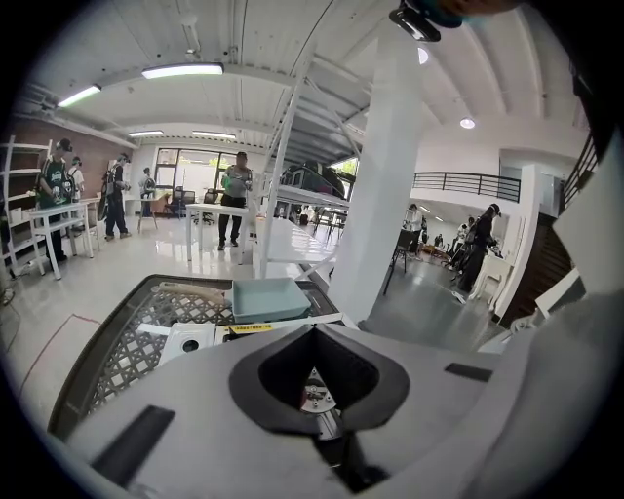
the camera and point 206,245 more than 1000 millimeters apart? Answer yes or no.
Yes.
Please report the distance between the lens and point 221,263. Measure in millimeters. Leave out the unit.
1892
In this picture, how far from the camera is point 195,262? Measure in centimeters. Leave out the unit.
172.6
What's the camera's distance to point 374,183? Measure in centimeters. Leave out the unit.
65.6
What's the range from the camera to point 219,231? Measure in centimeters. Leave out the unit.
235.4
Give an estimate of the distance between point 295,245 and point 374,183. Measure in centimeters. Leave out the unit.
75.8
